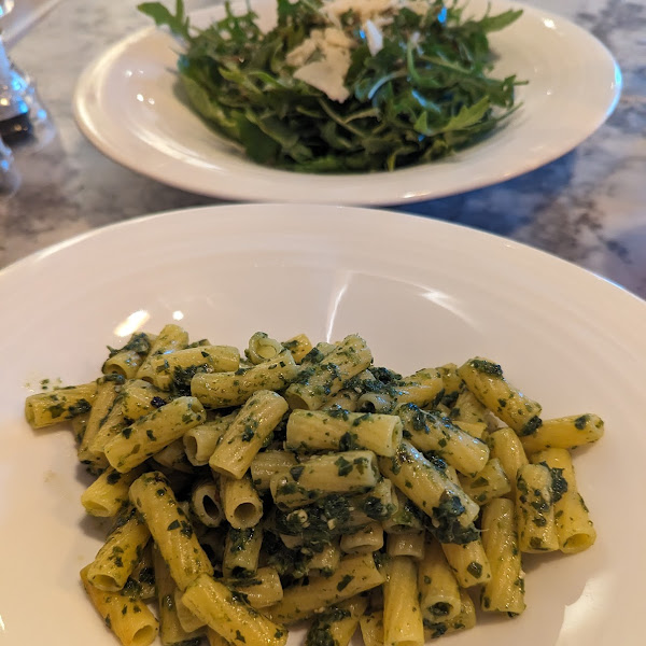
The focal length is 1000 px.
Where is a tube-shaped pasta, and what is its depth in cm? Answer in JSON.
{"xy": [169, 528], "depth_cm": 32.8}
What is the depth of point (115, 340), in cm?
40.5
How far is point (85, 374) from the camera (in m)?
0.394
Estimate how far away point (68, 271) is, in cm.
41.4
